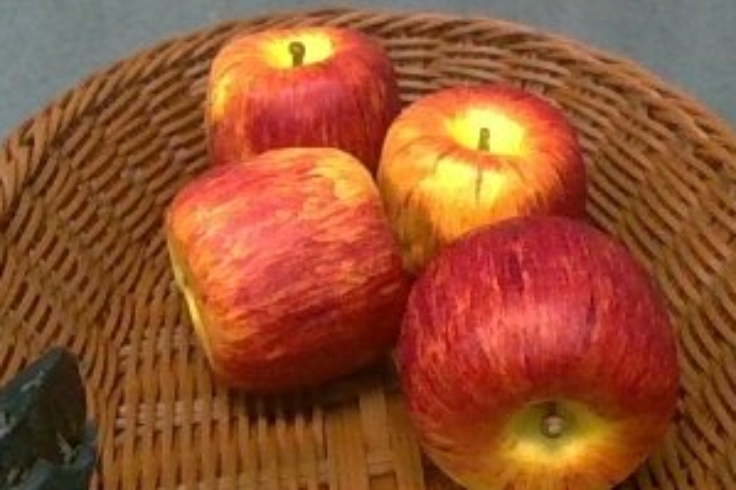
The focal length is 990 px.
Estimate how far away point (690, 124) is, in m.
0.32
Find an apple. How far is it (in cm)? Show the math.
Pixel: (535, 345)
Opposite edges: (403, 395), (673, 328)
Apparent size = √((673 - 403)² + (395 - 328)²) = 278 px
Real size ≈ 6.6 cm
Depth = focal length × real size / apparent size = 990 × 6.6 / 278 = 23.5 cm
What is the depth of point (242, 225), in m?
0.26
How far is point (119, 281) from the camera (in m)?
0.33
